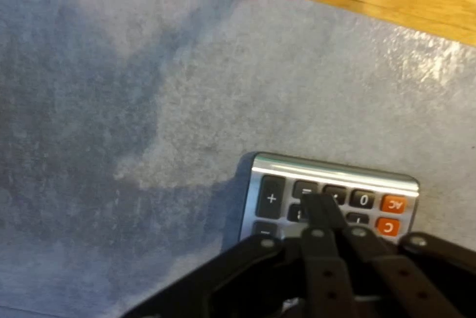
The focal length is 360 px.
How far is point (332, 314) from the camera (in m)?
0.080
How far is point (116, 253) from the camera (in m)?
0.226
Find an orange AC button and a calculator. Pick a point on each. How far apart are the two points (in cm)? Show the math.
Orange AC button: at (394, 202), depth ≈ 21.1 cm
Calculator: at (374, 194), depth ≈ 21.0 cm
Gap in the image plane ≈ 1.3 cm
Depth gap = 21.1 − 21.0 = 0.1 cm
Distance = √(gap in the image plane² + depth gap²) = √(1.3² + 0.1²) = 1.3 cm
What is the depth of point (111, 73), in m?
0.197
